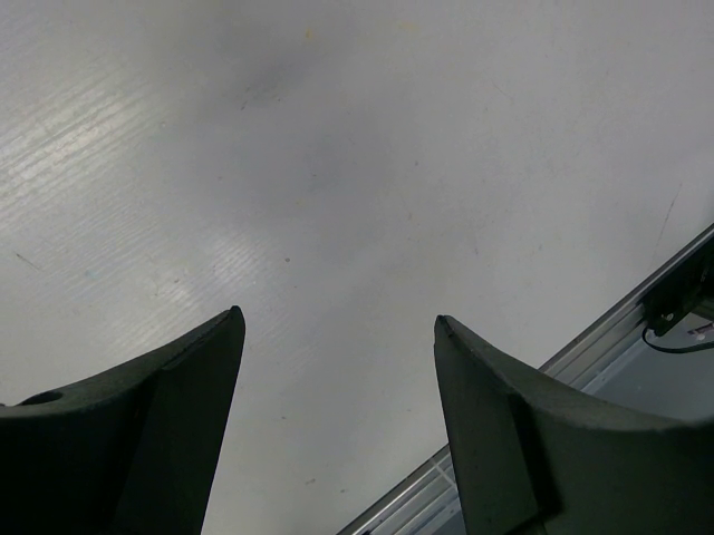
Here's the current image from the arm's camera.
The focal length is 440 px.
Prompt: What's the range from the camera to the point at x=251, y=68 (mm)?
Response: 273

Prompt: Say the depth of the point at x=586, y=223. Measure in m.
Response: 0.432

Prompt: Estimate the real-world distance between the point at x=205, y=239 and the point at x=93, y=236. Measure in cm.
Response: 6.8

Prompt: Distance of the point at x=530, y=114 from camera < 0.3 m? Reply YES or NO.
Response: NO.

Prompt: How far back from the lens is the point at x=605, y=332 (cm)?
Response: 50.3

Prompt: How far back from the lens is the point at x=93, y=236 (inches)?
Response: 10.7

